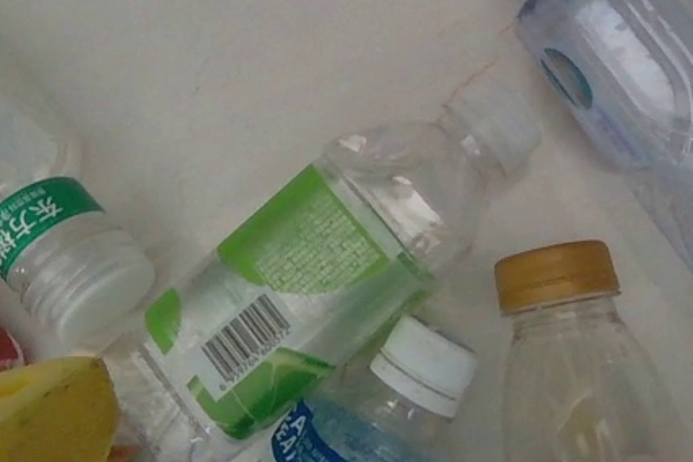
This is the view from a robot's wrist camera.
(1) After turning the printed photo 180 degrees, which side of the green-banded bottle located at [41, 230] is the green-labelled bottle located at [309, 278] on, left or right?
Solution: Left.
(2) Suppose the green-banded bottle located at [41, 230] is rotated so it points at the orange-labelled bottle located at [570, 425]. Does it then point left or right in the camera's view?
Solution: Right.
(3) Would the centre of the photo get closer to the orange-labelled bottle located at [570, 425] if the orange-labelled bottle located at [570, 425] were nudged slightly rightward?
Solution: No.
(4) Rotate this image 180 degrees: would the orange-labelled bottle located at [570, 425] then appear higher than the green-banded bottle located at [41, 230]?
Solution: Yes.
(5) After mirroring the image left-to-right, which would appear higher, the orange-labelled bottle located at [570, 425] or the green-banded bottle located at [41, 230]?
Solution: The green-banded bottle.
